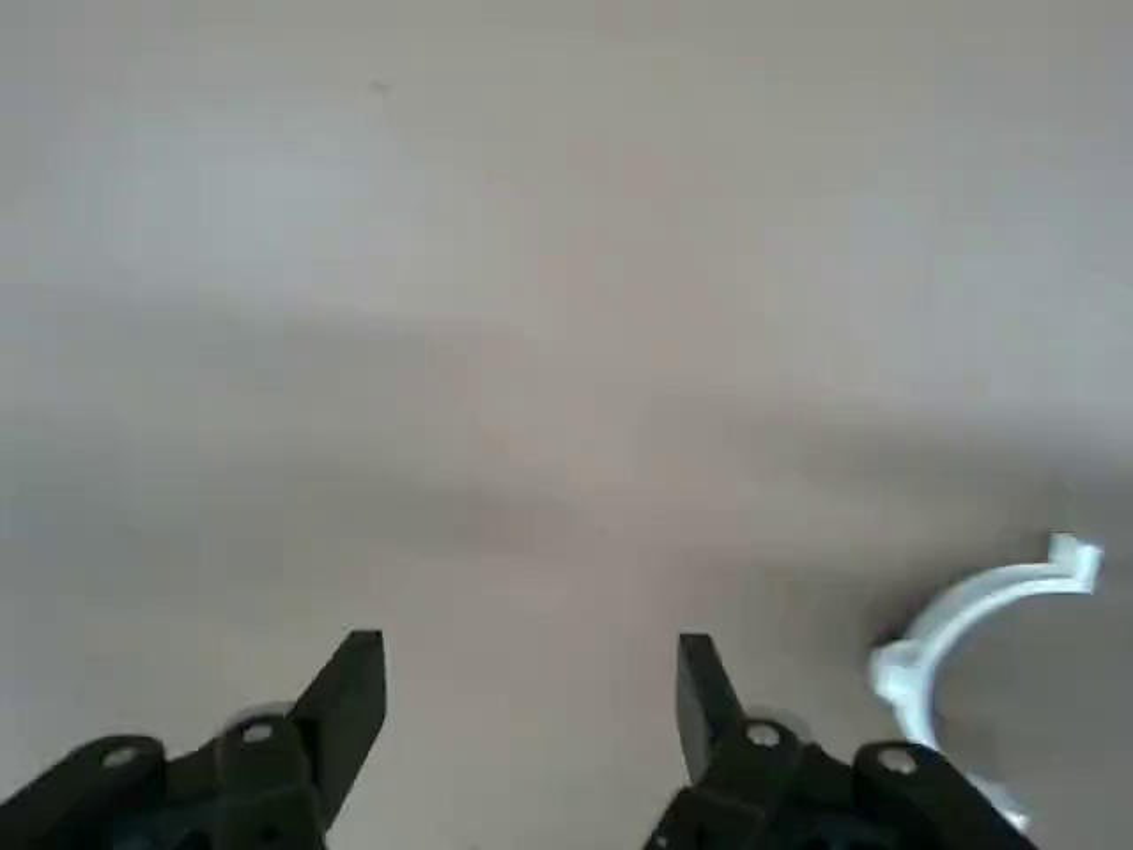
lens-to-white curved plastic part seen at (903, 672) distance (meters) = 0.321
